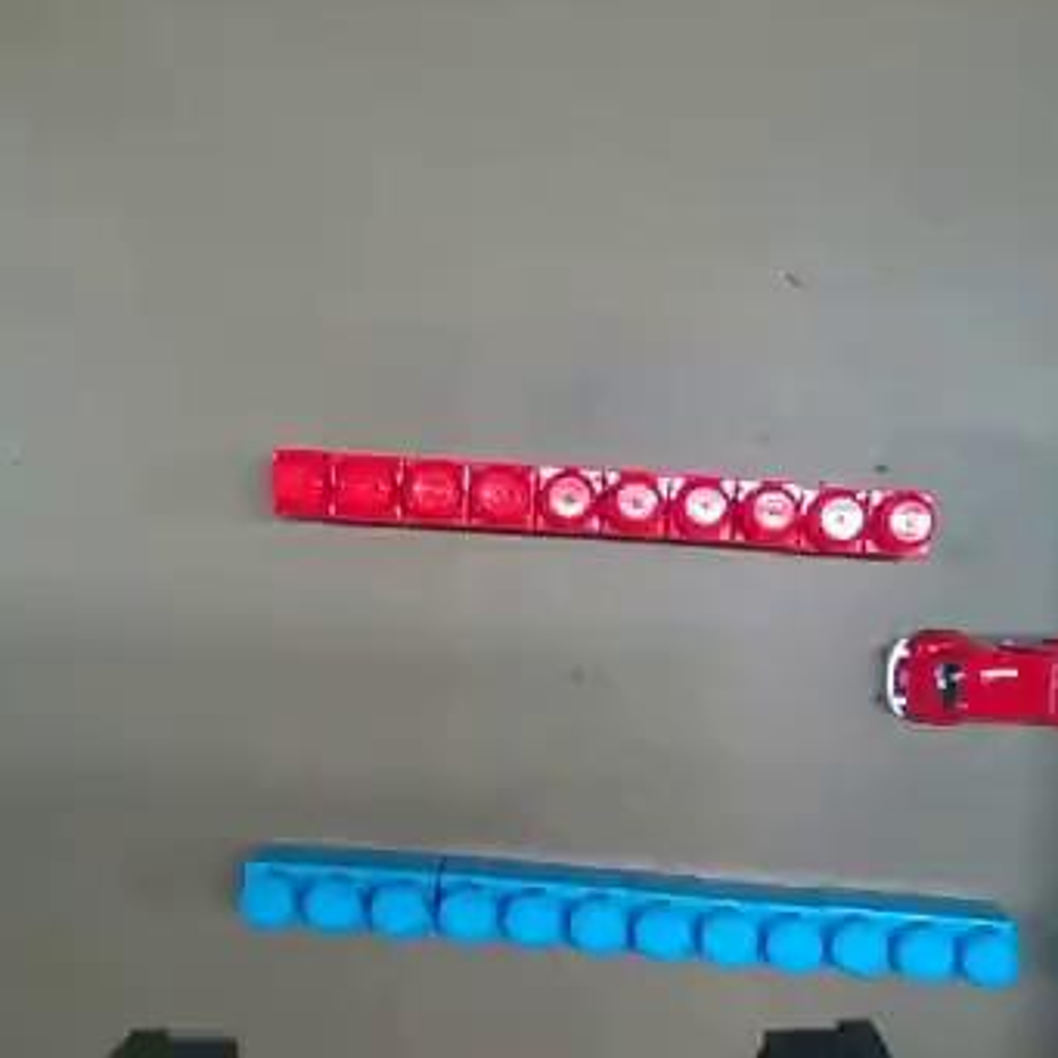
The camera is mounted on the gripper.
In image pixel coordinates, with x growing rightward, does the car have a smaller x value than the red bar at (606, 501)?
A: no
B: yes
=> A
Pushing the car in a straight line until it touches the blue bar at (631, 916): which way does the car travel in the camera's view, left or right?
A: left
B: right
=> A
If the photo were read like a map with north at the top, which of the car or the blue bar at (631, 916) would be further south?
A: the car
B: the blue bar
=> B
